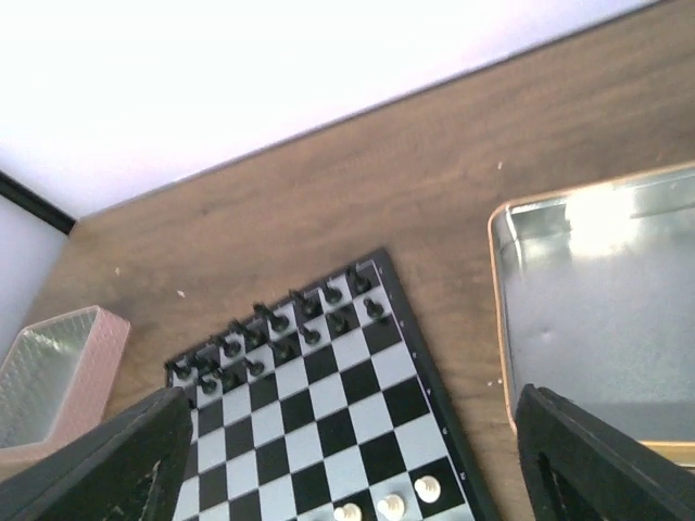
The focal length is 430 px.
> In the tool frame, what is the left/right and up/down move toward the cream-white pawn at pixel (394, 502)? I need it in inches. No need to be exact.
It's 1 inch right and 8 inches down in the gripper's frame.
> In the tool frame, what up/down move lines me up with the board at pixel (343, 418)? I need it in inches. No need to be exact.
In the tool frame, the vertical correction needed to align with the board at pixel (343, 418) is 8 inches down.
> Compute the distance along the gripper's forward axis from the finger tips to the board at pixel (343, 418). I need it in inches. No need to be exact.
7 inches ahead.
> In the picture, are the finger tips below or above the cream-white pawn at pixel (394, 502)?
In the picture, the finger tips are above the cream-white pawn at pixel (394, 502).
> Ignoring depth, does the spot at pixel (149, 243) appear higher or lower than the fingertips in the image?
In the image, the spot at pixel (149, 243) appears higher than the fingertips.
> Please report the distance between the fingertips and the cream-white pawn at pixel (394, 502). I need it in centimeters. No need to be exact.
It measures 24 centimeters.
